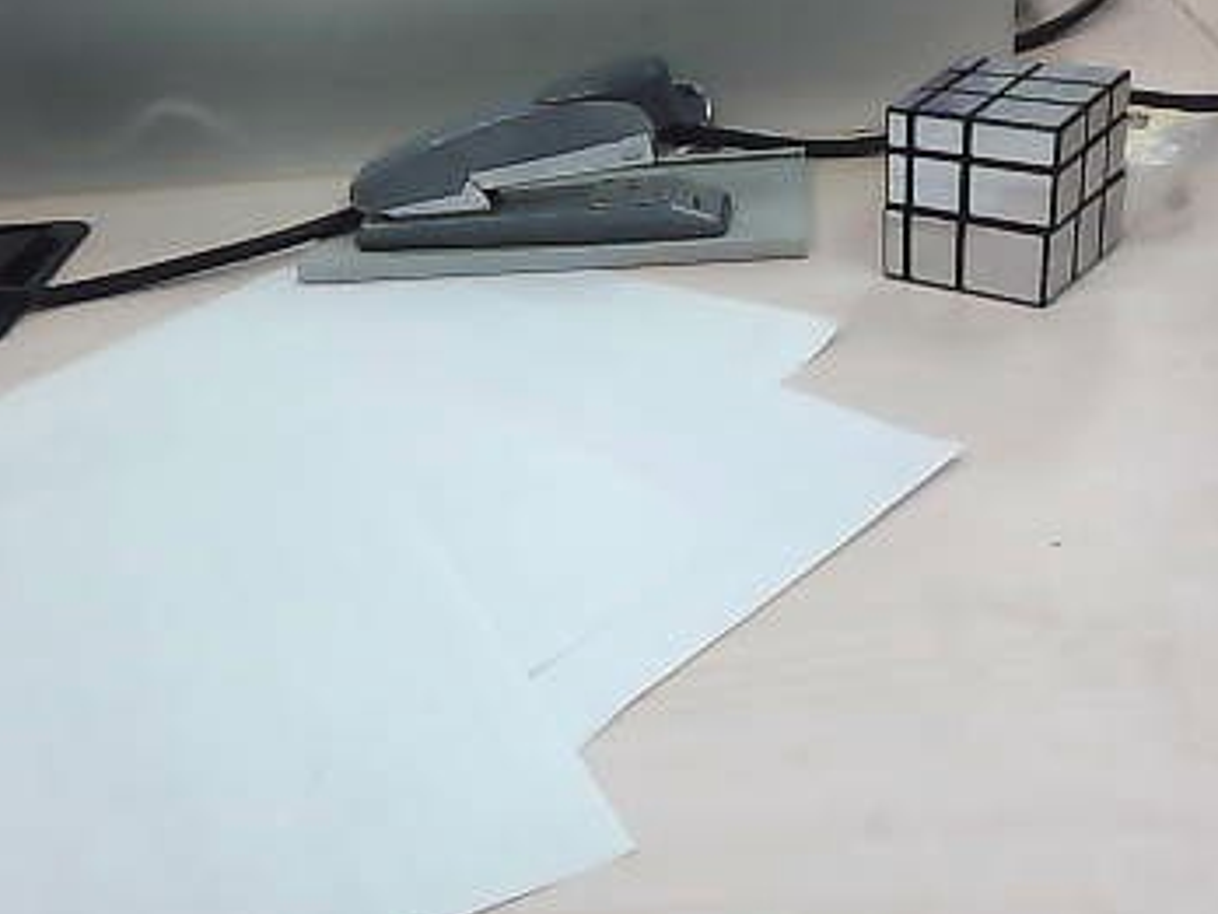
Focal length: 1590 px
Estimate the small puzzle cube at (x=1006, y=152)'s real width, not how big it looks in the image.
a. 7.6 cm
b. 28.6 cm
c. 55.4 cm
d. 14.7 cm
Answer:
a
